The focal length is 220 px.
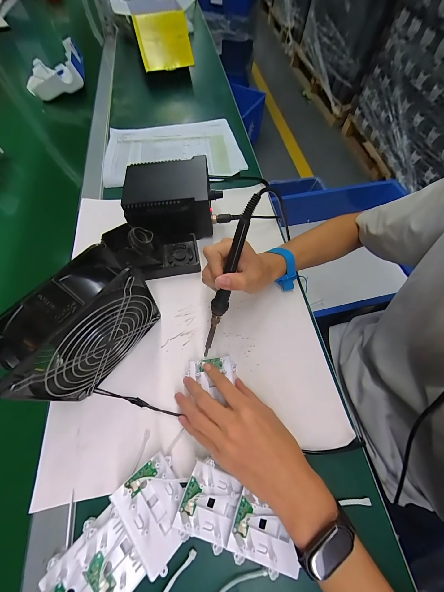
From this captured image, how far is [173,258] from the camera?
393 mm

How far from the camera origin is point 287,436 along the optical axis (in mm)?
240

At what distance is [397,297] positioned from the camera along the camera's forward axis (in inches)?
13.55

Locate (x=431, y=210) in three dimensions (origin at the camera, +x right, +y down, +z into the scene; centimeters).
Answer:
(27.5, -11.2, 29.3)

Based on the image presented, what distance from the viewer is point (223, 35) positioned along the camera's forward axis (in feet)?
3.988

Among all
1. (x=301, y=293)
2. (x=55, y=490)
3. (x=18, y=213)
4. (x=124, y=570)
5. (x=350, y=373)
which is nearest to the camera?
(x=124, y=570)

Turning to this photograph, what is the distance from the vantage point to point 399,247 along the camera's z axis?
13.07 inches

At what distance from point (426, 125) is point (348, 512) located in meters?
1.404

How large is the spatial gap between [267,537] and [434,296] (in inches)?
13.88

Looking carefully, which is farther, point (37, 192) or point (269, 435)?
point (37, 192)

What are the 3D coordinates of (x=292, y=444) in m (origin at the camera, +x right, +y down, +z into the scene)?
(0.074, 0.158, 0.235)

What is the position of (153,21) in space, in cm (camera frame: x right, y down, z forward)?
(-16.7, -67.0, 54.6)

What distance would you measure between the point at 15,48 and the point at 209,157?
1.087 meters

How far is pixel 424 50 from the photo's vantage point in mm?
907

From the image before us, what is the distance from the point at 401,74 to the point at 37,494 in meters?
1.826

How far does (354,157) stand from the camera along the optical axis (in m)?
1.356

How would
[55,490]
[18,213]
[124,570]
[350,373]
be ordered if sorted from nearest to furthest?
[124,570], [55,490], [350,373], [18,213]

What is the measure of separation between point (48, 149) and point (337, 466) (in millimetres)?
1529

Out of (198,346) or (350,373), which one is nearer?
(198,346)

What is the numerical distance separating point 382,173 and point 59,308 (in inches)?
62.80

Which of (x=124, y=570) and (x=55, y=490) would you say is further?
(x=55, y=490)

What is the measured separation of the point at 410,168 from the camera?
3.527 ft

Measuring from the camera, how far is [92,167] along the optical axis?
678mm
